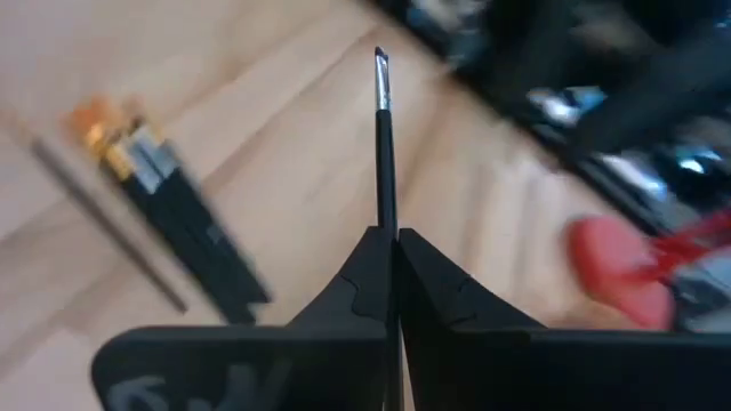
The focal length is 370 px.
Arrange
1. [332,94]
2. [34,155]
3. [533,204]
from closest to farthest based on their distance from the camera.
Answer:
[34,155] < [332,94] < [533,204]

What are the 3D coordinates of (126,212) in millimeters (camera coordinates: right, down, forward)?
(-144, 4, 224)

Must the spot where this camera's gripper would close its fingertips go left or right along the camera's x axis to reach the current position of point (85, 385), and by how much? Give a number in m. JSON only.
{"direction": "left", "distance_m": 0.037}

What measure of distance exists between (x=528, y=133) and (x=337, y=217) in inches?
15.02

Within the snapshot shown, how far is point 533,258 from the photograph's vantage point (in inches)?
15.84

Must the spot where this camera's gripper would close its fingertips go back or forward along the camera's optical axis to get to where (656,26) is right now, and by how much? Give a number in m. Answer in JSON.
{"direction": "forward", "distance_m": 0.037}

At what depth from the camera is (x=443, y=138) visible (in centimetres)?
43.2

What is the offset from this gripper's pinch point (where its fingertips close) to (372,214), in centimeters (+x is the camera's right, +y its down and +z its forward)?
(-0.2, -1.2, 21.1)

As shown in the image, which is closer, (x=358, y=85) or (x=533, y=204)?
(x=358, y=85)

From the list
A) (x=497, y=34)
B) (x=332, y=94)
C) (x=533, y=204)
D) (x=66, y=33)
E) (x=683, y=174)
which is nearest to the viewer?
(x=497, y=34)

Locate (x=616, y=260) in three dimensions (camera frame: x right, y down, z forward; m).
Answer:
(0.301, 0.064, 0.436)

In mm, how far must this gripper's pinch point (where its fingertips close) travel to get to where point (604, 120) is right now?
91

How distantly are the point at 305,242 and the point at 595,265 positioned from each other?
338mm

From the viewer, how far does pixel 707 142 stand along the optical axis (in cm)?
15.7

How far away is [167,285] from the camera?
215 millimetres

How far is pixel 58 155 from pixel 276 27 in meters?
0.245

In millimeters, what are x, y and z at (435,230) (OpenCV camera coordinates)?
(69, 22, 349)

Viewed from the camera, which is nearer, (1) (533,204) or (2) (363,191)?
(2) (363,191)

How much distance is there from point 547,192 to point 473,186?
14.5cm

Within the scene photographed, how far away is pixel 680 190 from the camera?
0.194 m

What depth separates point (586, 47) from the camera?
0.157 metres

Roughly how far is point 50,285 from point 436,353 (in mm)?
213

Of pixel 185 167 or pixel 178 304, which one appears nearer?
pixel 178 304

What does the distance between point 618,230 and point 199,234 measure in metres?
0.498

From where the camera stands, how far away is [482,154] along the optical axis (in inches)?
18.01

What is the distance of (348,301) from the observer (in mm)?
65

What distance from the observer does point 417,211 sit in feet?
1.146
